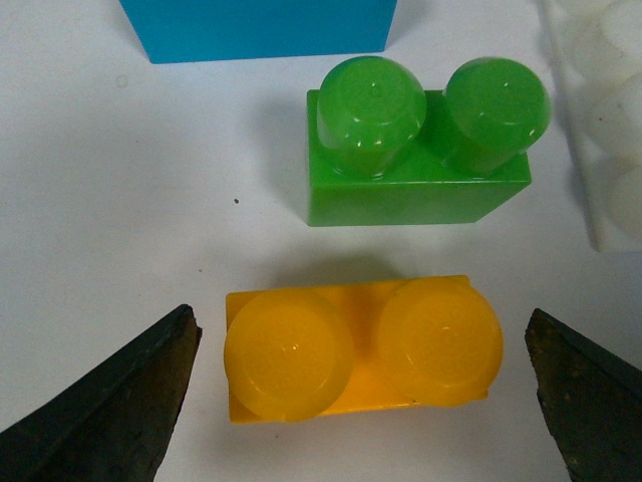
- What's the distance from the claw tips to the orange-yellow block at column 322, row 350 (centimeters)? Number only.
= 3
